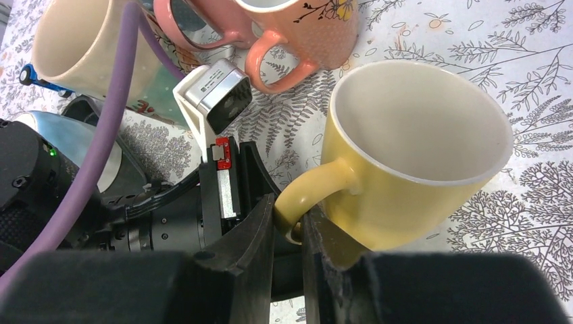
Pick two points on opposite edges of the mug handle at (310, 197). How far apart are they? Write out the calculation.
True size ≈ 4.0 cm
Opposite edges: (278, 230), (345, 162)
Size in pixels = sqrt((345 - 278)^2 + (230 - 162)^2) = 95 px
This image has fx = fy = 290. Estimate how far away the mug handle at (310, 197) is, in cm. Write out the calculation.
Depth = focal length * true size / size in pixels = 290 * 4.0 / 95 = 12.2 cm
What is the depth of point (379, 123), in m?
0.15
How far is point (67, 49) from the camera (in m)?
0.24
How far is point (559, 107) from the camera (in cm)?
19.2
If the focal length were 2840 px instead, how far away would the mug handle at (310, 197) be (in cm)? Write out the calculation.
Depth = focal length * true size / size in pixels = 2840 * 4.0 / 95 = 119.6 cm
